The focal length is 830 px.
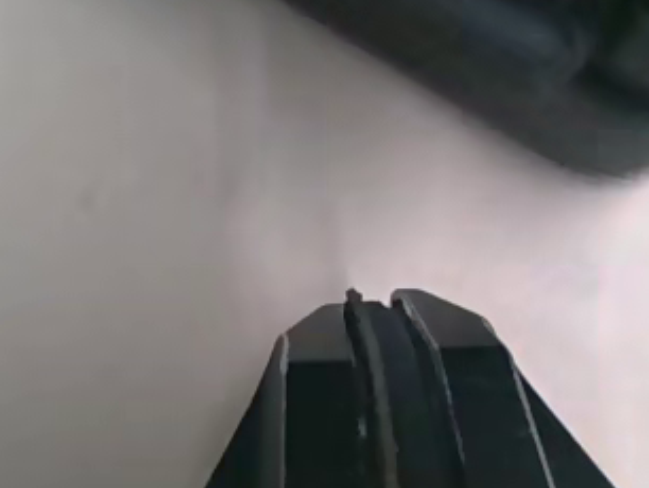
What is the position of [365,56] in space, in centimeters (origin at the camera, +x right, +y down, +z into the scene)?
(0.6, -2.8, 12.3)

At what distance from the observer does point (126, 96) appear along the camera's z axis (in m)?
0.12

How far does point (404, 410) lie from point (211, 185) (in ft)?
0.19

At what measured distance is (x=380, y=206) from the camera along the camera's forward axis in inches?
4.66

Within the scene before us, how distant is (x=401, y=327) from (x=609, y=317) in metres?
0.05

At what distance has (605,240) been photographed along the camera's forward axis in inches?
4.72

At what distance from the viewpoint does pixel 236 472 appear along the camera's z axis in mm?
65

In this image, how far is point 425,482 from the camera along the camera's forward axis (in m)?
0.06

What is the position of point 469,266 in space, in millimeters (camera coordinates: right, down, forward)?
(21, 3, 118)

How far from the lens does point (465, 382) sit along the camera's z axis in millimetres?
71

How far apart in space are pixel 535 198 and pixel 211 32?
0.05 metres

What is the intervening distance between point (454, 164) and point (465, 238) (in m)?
0.01

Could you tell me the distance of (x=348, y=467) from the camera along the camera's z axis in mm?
63

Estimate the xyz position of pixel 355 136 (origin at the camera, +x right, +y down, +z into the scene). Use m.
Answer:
(0.004, -0.016, 0.120)

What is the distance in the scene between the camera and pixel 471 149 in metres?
0.12

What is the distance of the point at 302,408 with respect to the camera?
0.222ft
